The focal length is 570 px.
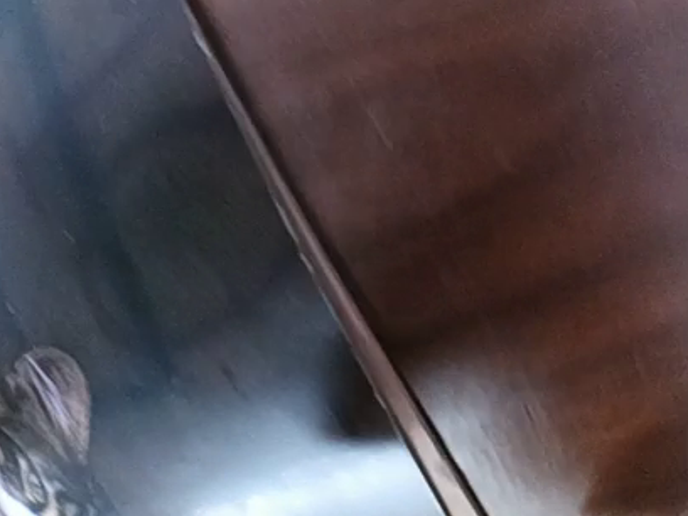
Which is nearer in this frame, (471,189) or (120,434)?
(471,189)

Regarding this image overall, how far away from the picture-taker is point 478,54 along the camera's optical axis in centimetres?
8.4

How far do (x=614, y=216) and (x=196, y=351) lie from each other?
0.083 metres

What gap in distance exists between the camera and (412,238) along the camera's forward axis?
0.308 ft

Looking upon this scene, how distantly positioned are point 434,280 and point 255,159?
0.125 feet

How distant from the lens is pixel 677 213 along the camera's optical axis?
0.078 m

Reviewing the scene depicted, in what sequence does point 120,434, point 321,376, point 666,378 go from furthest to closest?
point 120,434
point 321,376
point 666,378

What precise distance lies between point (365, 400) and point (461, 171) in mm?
45

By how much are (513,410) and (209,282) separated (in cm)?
6.1

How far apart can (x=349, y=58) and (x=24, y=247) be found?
9.3cm

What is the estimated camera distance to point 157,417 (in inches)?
4.82

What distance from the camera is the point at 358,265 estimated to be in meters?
0.098

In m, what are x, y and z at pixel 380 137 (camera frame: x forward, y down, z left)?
(0.092, -0.020, -0.006)

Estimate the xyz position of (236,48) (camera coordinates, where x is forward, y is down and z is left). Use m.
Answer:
(0.097, -0.038, 0.020)

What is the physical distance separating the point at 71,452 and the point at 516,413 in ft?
0.382

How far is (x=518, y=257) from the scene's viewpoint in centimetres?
8.9

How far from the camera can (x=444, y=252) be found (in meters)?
0.093

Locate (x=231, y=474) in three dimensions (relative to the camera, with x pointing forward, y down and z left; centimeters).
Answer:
(11.9, 4.8, 2.5)

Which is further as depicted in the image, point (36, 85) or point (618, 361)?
point (36, 85)

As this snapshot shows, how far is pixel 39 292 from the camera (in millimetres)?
128

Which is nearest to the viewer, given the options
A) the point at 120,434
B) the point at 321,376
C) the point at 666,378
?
the point at 666,378

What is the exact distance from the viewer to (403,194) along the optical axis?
9.3cm
